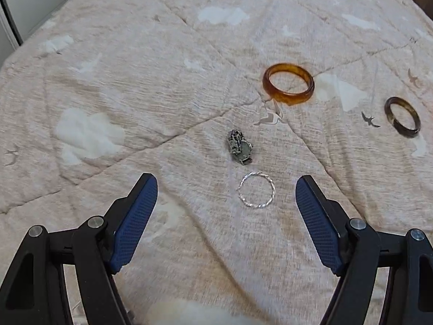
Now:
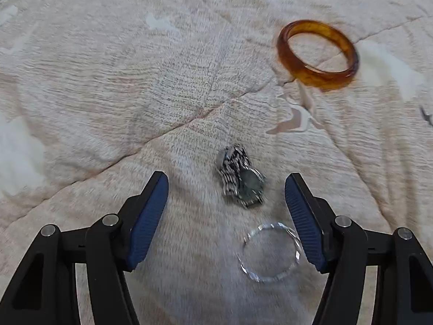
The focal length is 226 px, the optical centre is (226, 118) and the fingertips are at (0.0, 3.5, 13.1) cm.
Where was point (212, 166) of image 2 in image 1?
[224, 139]
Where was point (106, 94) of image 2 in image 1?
[165, 102]
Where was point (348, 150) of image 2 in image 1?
[301, 134]
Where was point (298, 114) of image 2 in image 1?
[272, 116]
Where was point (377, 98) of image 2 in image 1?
[324, 108]
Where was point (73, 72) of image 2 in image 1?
[141, 89]
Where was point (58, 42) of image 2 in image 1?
[125, 69]
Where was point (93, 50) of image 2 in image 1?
[154, 77]
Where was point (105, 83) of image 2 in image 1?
[164, 97]
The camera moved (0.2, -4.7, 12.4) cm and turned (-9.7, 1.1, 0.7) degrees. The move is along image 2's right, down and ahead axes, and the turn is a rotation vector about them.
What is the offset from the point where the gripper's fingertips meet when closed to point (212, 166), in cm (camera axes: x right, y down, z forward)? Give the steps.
Match in image 1: (224, 139)
Lens distortion: small
Corrected for the turn = (224, 139) rotated by (9.7, -1.1, -0.7) degrees = (220, 101)
Disparity in y = 101 - 166 = -65 px
Pixels from centre = 101 - 118 = -17 px
Depth = (focal length · move down - pixels from centre · move ahead) / disparity = (226 · (-4.7) - (-17) · 12.4) / (-65) = (-1062.2 - (-210.8)) / (-65) = -851.4 / (-65) = 13.1 cm
Right of the camera = (x - centre x) · depth / focal length = (212 - 226) · 13.1 / 226 = -0.8 cm
Down from the camera = (y - centre y) · depth / focal length = (166 - 118) · 13.1 / 226 = 2.8 cm
Offset = (right, down, depth) - fingertips = (-0.8, 2.8, 13.1) - (0.0, 3.5, 13.1) = (-0.8, -0.7, 0.0) cm
Between the fingers? yes
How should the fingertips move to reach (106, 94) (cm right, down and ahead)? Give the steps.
Match in image 1: (165, 102)
Lens distortion: too large to triangulate
Depth by eye ≈ 13.9 cm
Right of the camera ≈ -8.2 cm
Down from the camera ≈ -1.7 cm
Offset = (right, down, depth) - fingertips = (-8.2, -1.7, 13.9) - (0.0, 3.5, 13.1) = (-8.2, -5.2, 0.8) cm
Between the fingers? no
